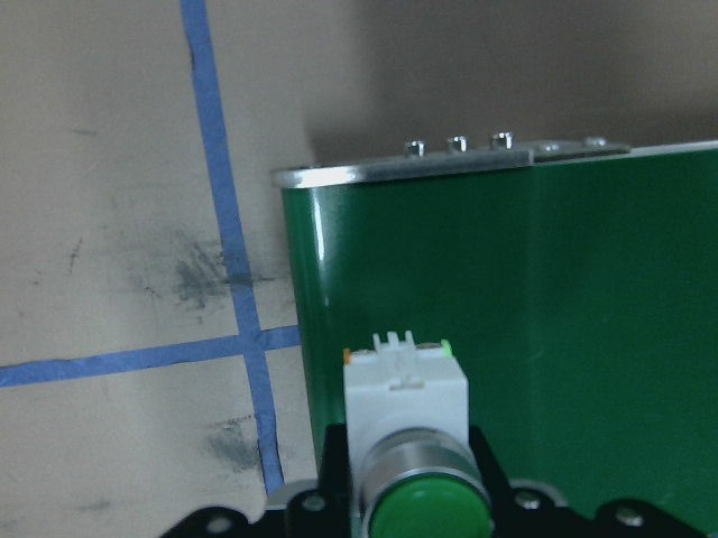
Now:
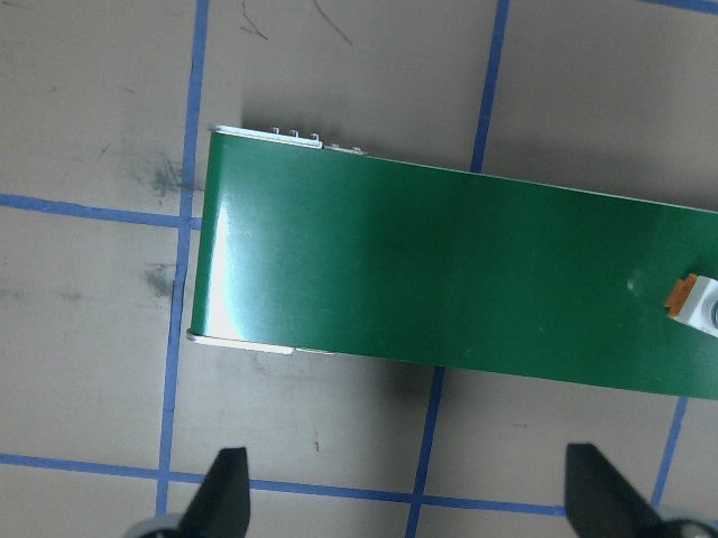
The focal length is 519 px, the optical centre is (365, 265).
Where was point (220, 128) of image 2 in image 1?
[302, 176]
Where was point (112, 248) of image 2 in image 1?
[139, 415]
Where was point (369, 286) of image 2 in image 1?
[667, 414]
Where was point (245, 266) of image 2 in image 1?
hidden
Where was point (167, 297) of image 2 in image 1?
[254, 469]
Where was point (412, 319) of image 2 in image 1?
out of view
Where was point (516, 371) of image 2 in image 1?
out of view
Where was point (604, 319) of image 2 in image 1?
out of view
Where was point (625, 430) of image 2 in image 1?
out of view
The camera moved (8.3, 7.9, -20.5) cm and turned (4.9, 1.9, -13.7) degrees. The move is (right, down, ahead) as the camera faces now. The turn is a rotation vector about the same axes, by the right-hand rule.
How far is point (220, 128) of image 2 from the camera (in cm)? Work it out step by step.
In image 1: (302, 176)
Lens distortion: small
Corrected for the turn = (302, 176) rotated by (-4.9, -1.9, 13.7) degrees = (303, 206)
Parallax in x = 303 − 220 = 83 px
Pixels from centre = 303 − 365 = -62 px
Depth = (focal length × move right − pixels from centre × move ahead) ÷ parallax = (519 × 8.3 − (-62) × (-20.5)) ÷ 83 = (4307.7 − 1271) ÷ 83 = 3036.7 ÷ 83 = 36.6 cm
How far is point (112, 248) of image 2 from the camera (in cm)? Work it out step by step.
In image 1: (139, 415)
Lens distortion: small
Corrected for the turn = (139, 415) rotated by (-4.9, -1.9, 13.7) degrees = (77, 404)
Parallax in y = 404 − 248 = 156 px
Pixels from centre = 404 − 265 = 139 px
Depth = (focal length × move down − pixels from centre × move ahead) ÷ parallax = (519 × 7.9 − 139 × (-20.5)) ÷ 156 = (4100.1 − (-2849.5)) ÷ 156 = 6949.6 ÷ 156 = 44.5 cm
